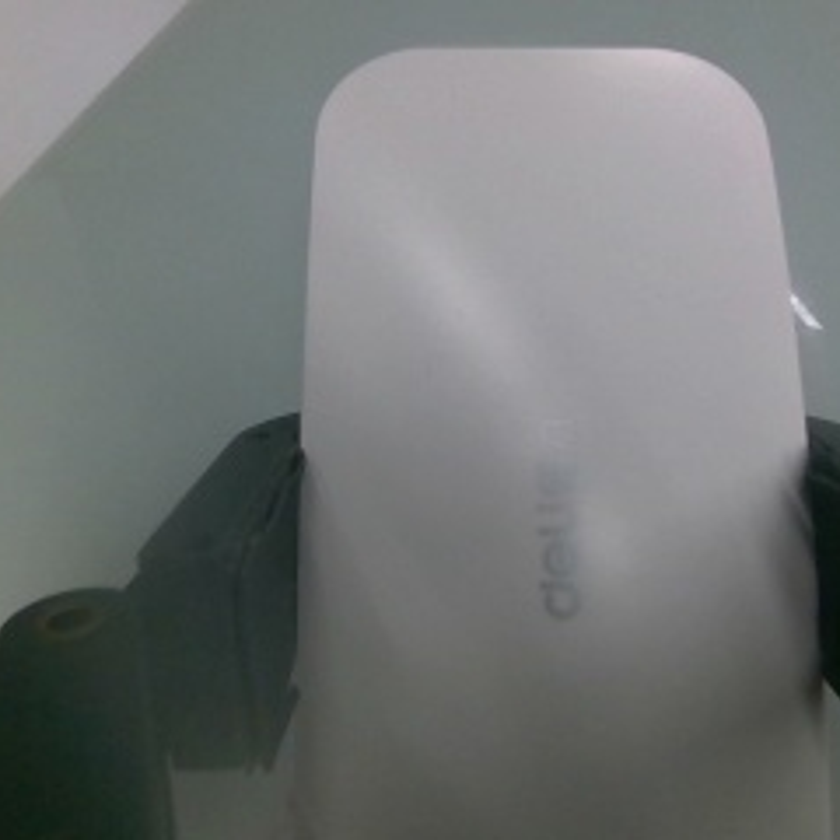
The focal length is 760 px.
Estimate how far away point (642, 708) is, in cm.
8.1
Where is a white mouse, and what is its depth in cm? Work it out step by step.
Pixel: (558, 670)
Edges: (306, 444), (803, 444)
Apparent span = 803 - 306 = 497 px
True span ≈ 5.8 cm
Distance = focal length * true span / apparent span = 760 * 5.8 / 497 = 8.9 cm
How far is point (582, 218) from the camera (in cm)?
9.3
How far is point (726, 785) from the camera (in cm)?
8.0
